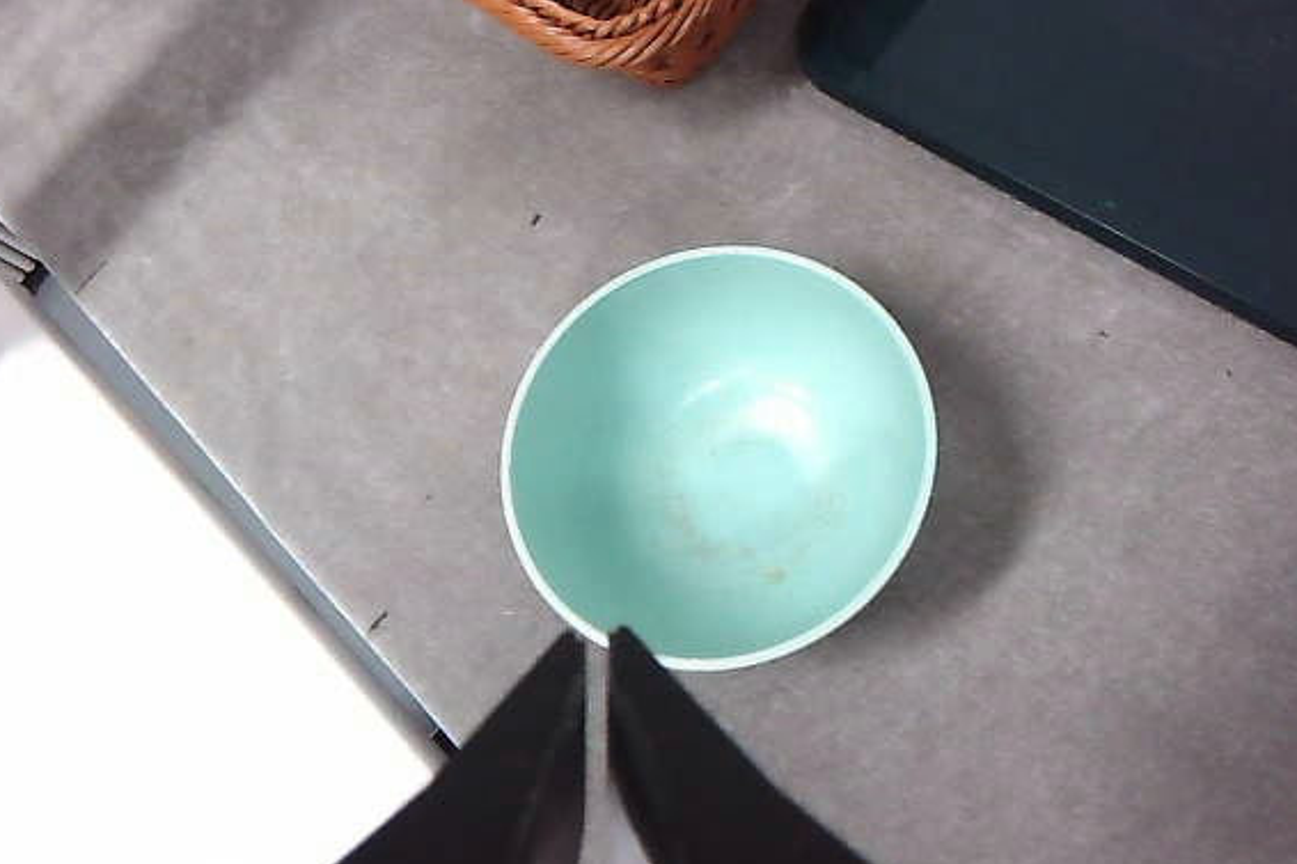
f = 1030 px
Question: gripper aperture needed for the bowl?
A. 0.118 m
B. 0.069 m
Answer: A. 0.118 m

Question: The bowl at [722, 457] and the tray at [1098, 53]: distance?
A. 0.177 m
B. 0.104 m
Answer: A. 0.177 m

